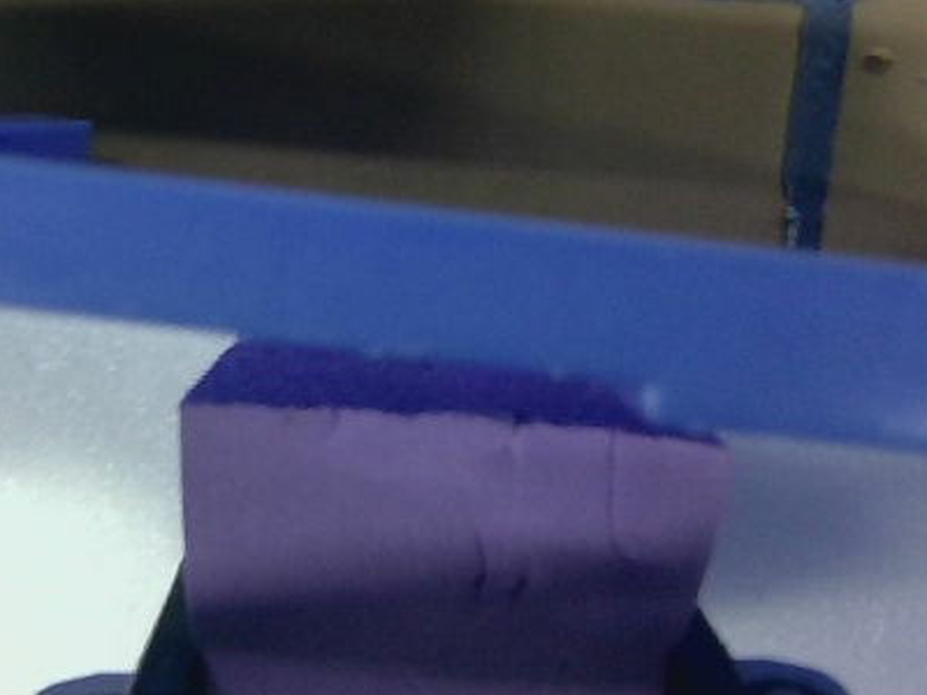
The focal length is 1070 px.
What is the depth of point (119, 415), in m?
0.187
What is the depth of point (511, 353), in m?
0.080
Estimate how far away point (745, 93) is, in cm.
21.6
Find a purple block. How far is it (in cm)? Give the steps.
Pixel: (443, 582)
Edges: (186, 561), (705, 561)
Size in the image = 705 - 186 = 519 px
True size ≈ 5.9 cm
Depth = focal length · true size / size in the image = 1070 · 5.9 / 519 = 12.2 cm
